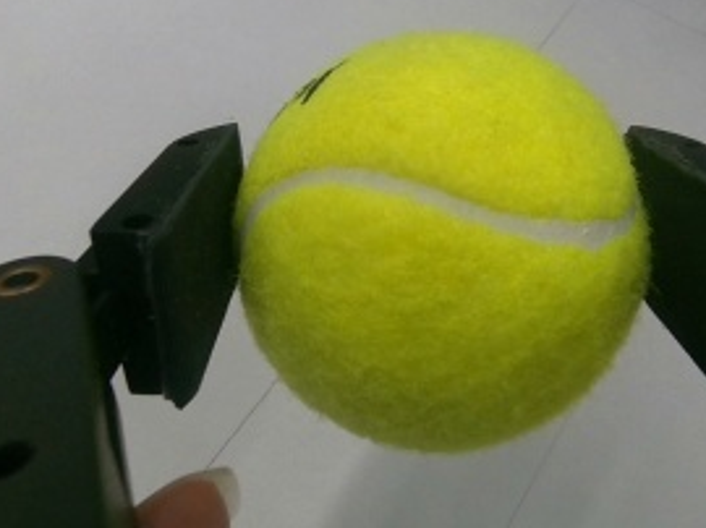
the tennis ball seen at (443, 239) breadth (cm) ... 7
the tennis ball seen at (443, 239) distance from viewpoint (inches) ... 3
